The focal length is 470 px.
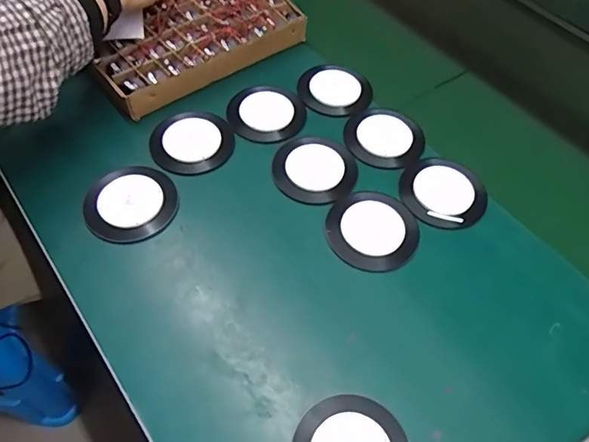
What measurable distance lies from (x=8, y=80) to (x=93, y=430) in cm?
117.7

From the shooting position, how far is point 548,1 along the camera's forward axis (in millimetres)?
886

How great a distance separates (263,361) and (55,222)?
26.2cm

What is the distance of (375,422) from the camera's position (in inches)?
16.08

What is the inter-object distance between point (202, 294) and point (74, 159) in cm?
23.4

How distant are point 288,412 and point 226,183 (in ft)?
0.857

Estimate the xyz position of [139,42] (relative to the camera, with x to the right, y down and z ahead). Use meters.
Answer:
(-0.204, -0.235, 0.621)

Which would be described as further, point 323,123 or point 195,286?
point 323,123

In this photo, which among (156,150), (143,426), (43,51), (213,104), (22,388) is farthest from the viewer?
(22,388)

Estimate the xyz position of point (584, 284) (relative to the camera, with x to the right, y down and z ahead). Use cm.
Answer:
(29.9, 6.5, 48.3)

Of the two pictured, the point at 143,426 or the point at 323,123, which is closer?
the point at 143,426

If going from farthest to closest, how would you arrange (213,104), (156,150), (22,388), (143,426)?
(22,388), (213,104), (156,150), (143,426)

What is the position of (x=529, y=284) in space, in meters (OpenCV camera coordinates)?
(0.247, 0.067, 0.493)

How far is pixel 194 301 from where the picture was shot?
0.465 m

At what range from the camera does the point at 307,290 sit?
47.6 centimetres

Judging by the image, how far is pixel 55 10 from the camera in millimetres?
471

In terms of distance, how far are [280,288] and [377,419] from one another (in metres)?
0.150

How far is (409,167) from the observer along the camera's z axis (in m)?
0.566

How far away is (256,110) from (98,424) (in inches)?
44.28

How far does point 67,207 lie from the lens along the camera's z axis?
50.8cm

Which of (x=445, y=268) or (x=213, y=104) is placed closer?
(x=445, y=268)

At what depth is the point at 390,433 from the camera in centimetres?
40.4

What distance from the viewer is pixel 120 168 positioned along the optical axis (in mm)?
551
